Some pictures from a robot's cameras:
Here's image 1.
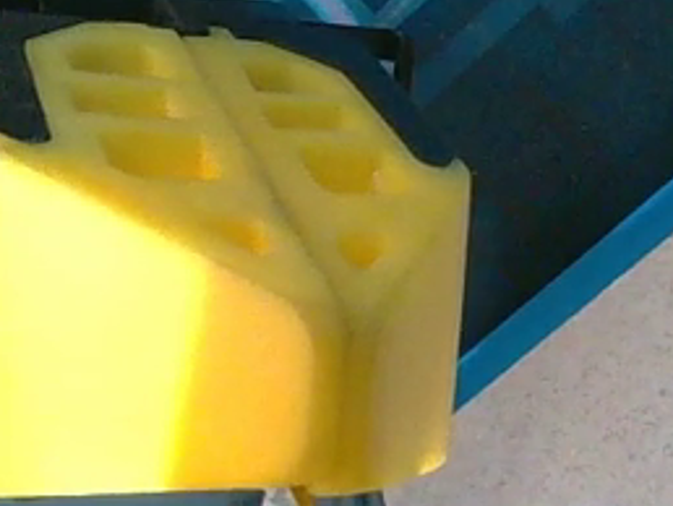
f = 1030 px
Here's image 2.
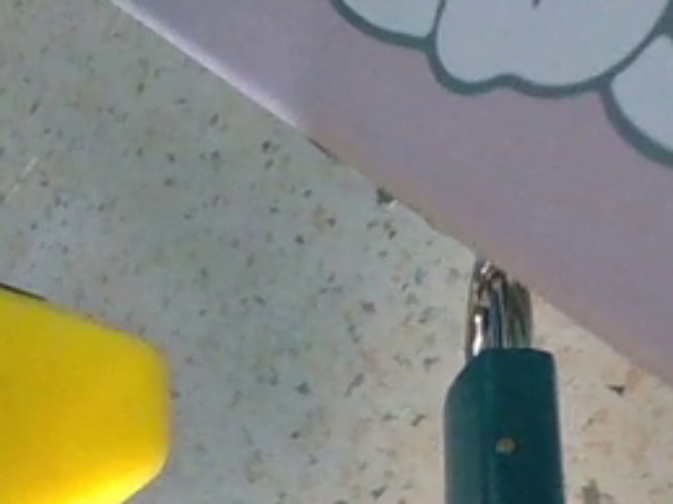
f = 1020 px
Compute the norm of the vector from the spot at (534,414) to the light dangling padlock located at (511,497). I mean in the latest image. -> Best guess: 9 mm.
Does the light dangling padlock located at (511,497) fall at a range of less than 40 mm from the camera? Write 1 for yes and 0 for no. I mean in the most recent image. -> 0
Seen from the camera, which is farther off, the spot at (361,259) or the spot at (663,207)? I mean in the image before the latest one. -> I think the spot at (663,207).
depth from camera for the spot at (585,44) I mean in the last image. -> The depth is 63 mm.
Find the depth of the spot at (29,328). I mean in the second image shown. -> About 125 mm.
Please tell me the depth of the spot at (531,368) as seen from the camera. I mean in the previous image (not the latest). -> The depth is 721 mm.
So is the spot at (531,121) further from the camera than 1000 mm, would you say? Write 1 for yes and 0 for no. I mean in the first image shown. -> 0
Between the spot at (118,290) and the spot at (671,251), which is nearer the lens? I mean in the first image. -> The nearer one is the spot at (118,290).
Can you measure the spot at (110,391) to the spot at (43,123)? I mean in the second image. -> Approximately 191 mm.
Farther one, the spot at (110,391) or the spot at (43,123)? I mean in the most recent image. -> Looks like the spot at (43,123).
